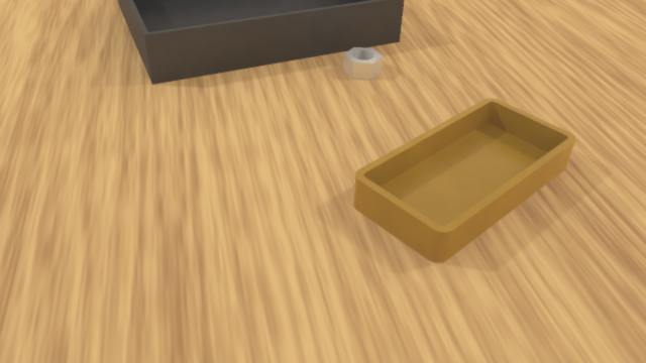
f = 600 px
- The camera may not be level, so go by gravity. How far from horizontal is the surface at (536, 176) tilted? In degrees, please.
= 89
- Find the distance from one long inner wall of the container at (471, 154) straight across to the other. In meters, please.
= 0.04
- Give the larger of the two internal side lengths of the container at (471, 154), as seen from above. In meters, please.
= 0.09
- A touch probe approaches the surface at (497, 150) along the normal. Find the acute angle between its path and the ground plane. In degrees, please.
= 90
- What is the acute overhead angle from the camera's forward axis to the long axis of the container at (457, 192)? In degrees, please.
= 46
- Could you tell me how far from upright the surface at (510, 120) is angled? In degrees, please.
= 0
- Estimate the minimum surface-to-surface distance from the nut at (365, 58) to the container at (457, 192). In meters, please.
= 0.07
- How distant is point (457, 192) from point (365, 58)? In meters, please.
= 0.12
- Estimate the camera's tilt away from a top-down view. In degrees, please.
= 52
